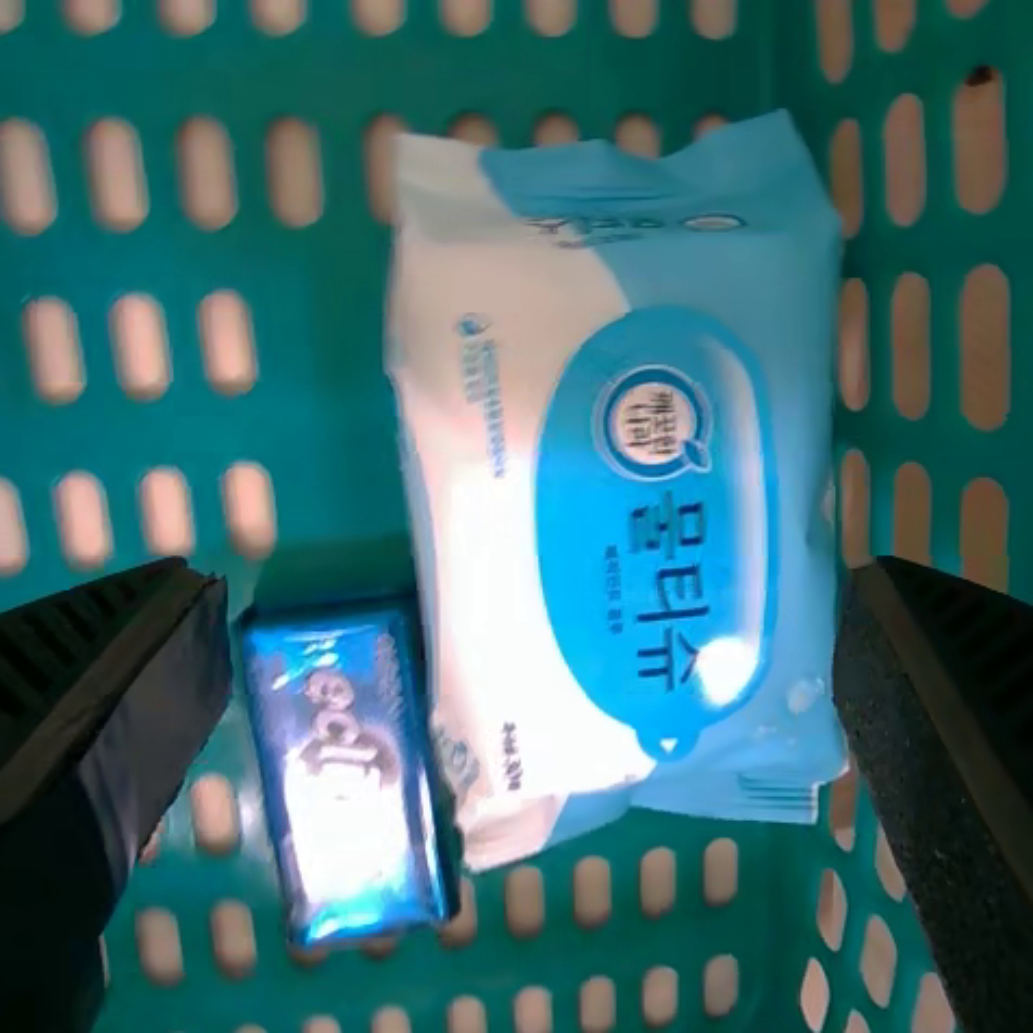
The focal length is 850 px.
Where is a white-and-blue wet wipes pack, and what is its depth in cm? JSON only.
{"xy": [613, 320], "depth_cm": 14.8}
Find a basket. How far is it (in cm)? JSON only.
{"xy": [148, 194], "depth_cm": 17.4}
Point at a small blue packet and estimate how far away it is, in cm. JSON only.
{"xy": [365, 858], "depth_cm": 18.7}
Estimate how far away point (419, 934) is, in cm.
22.0
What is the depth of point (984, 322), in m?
0.14
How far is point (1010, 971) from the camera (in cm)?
6.8
